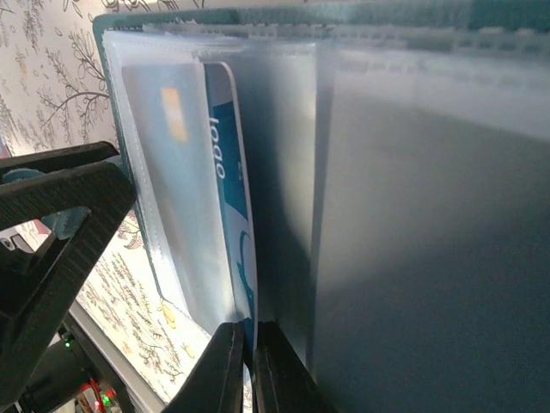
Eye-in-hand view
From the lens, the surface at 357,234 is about 2.8 inches away.
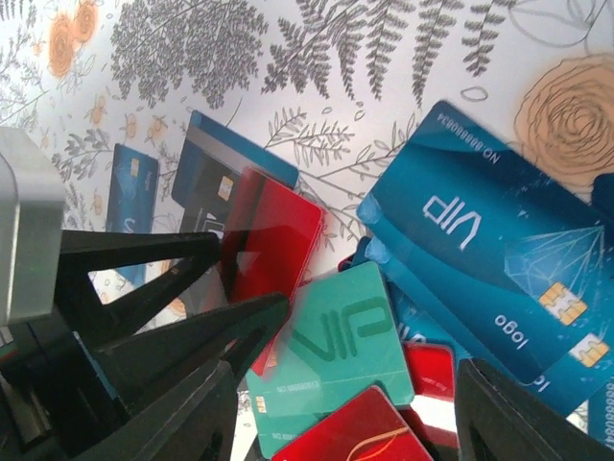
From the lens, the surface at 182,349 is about 5.4 inches away.
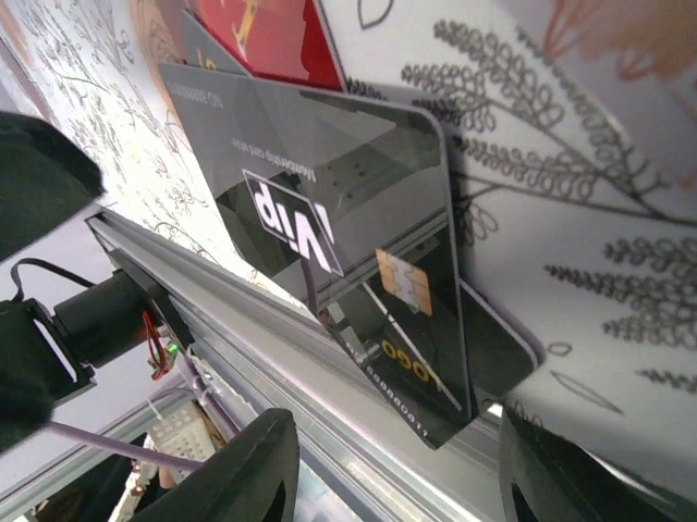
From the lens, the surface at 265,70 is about 2.9 inches away.
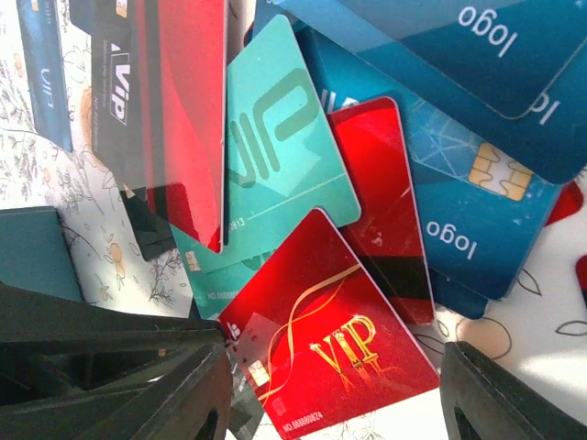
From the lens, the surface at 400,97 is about 3.3 inches away.
